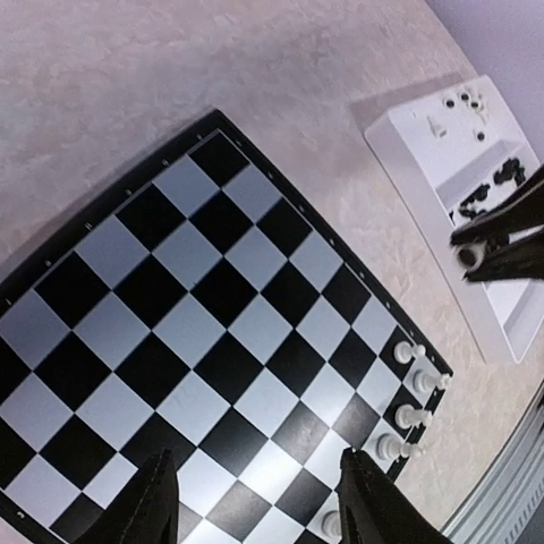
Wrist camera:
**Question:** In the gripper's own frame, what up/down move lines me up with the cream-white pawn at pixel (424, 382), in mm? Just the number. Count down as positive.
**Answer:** 109

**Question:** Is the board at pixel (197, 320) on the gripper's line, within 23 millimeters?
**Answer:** no

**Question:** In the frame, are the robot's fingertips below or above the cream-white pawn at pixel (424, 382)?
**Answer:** below

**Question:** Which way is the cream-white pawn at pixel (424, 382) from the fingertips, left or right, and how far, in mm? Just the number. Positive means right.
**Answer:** 129

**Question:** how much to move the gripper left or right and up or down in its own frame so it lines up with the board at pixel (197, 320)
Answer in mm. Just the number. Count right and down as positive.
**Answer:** -33, 38

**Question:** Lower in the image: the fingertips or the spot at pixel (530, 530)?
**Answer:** the spot at pixel (530, 530)

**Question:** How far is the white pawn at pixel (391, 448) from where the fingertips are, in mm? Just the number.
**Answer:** 198

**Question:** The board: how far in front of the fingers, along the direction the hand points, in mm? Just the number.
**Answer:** 132

